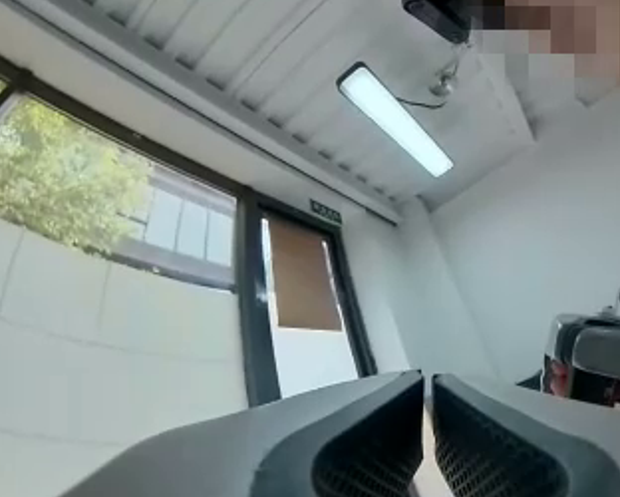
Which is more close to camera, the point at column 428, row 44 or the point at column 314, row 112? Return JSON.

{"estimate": "point at column 428, row 44"}

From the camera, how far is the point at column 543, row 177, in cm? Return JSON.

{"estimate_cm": 198}

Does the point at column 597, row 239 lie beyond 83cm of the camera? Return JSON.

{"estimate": true}

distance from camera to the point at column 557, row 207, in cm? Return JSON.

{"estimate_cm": 184}

